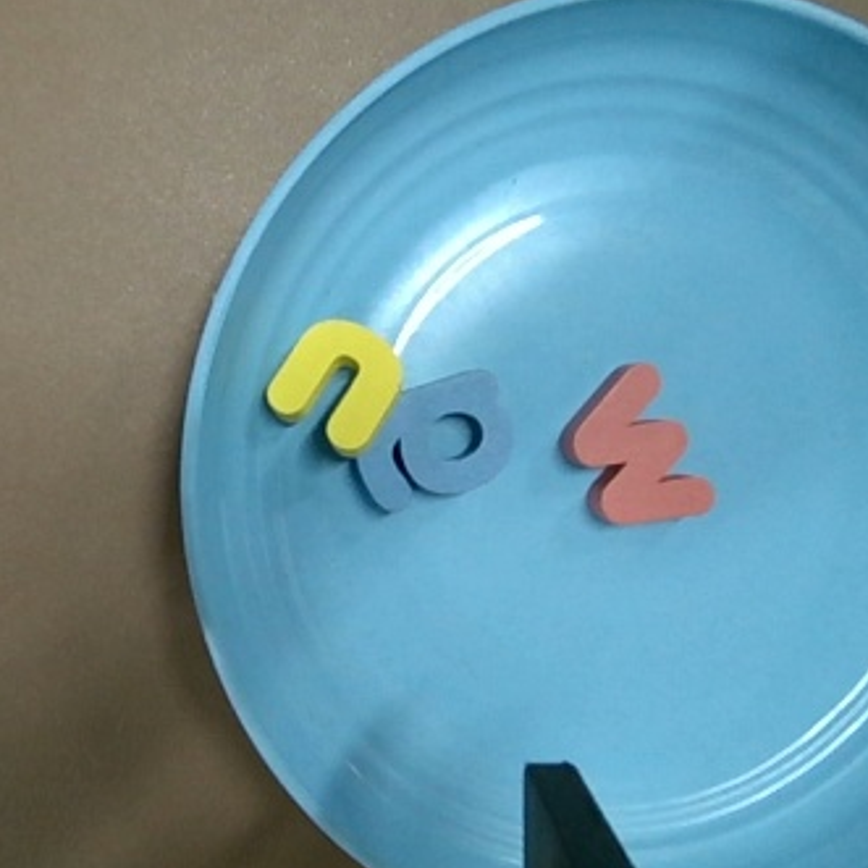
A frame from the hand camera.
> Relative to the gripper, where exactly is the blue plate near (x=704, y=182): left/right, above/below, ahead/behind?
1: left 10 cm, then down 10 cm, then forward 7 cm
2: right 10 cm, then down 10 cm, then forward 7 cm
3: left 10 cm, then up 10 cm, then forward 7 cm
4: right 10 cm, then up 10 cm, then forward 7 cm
4
